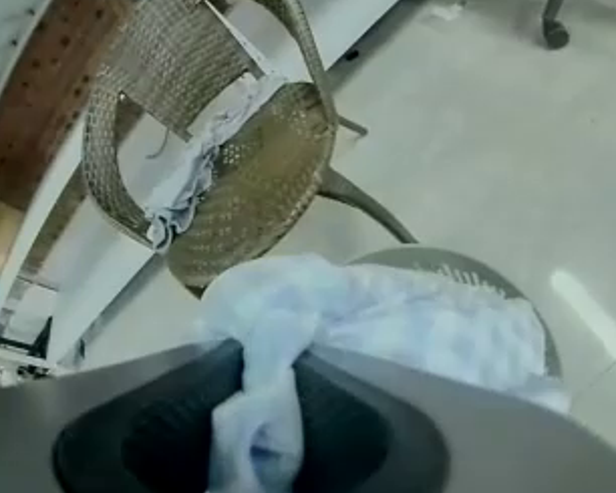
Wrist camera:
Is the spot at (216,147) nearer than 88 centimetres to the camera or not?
yes

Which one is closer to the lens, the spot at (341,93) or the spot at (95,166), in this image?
Going with the spot at (95,166).

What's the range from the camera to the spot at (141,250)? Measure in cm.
Around 112.7 centimetres.

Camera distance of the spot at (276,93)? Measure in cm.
About 54.1 centimetres from the camera.

